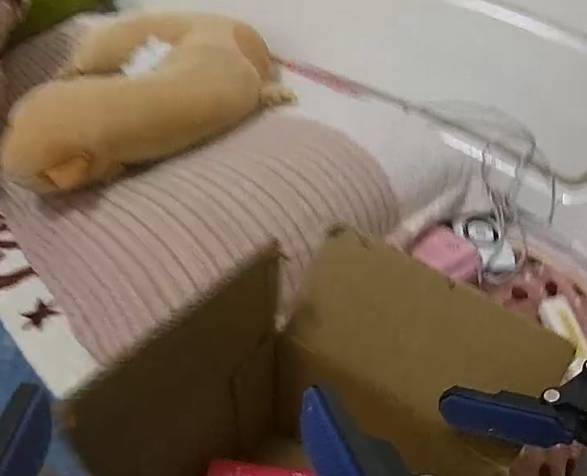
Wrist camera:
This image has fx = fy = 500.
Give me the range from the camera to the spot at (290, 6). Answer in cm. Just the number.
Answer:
63.6
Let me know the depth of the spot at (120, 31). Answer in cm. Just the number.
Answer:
57.2
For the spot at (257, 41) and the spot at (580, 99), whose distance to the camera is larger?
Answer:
spot at (257, 41)
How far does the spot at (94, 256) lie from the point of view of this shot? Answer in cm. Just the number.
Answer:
38.6
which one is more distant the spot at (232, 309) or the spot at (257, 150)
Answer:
spot at (257, 150)
